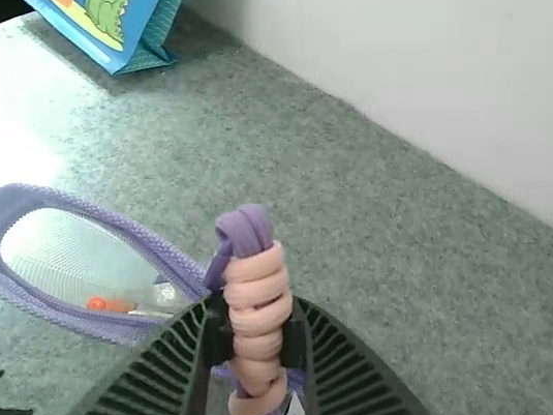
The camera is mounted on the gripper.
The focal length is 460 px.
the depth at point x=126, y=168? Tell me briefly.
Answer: I'd say 44.2 centimeters.
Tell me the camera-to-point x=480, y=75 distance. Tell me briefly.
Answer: About 41.1 centimeters from the camera.
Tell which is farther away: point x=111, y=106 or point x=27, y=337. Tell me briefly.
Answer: Point x=111, y=106 lies farther out.
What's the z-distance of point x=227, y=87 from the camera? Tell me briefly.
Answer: Somewhere near 53.2 centimeters.
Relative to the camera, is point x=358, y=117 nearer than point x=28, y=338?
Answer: No.
